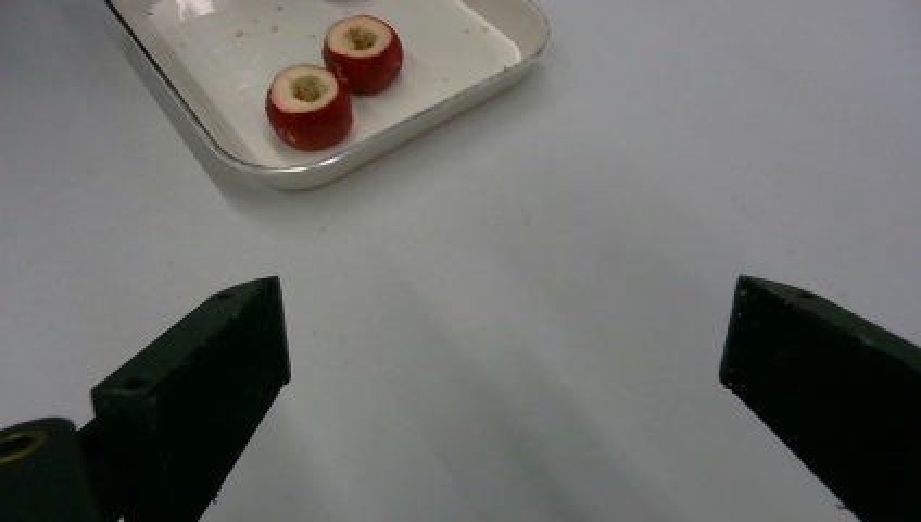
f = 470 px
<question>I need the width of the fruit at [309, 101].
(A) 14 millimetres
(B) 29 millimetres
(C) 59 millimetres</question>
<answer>(B)</answer>
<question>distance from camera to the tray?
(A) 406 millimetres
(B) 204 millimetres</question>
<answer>(B)</answer>
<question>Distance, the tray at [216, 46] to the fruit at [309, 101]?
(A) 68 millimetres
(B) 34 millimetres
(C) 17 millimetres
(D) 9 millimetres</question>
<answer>(A)</answer>
